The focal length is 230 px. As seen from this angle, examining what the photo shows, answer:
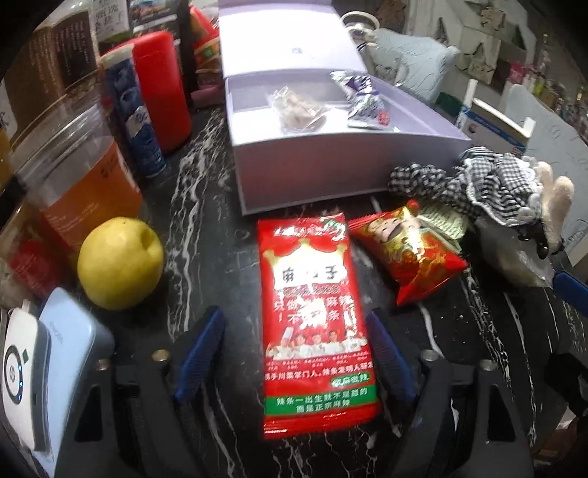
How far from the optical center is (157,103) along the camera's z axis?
0.554 feet

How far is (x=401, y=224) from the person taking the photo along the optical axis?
0.123 metres

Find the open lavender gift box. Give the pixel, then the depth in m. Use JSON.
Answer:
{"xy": [330, 172], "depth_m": 0.153}

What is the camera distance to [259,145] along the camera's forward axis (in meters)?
0.122

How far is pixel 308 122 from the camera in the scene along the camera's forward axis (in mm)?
223

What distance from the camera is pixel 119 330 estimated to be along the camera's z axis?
0.110 metres

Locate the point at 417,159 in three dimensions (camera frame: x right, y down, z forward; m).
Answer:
(0.106, -0.075, 0.159)

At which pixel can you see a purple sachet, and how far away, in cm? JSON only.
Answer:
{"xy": [367, 102], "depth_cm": 23.7}

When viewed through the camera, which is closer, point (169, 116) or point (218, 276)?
point (218, 276)

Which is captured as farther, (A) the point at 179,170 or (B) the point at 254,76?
(B) the point at 254,76

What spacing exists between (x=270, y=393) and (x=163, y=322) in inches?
3.02

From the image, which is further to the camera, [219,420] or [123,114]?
[123,114]

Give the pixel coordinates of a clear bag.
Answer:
(298, 108)

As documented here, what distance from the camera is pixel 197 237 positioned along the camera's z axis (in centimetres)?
15.3

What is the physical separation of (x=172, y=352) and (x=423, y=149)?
0.699 ft

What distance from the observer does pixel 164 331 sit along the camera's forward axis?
113 millimetres

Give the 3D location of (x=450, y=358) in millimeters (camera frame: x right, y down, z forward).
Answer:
(97, 68, 102)

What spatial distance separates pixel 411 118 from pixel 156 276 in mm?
314

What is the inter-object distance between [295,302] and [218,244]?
0.070 meters

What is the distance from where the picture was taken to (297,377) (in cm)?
9.5
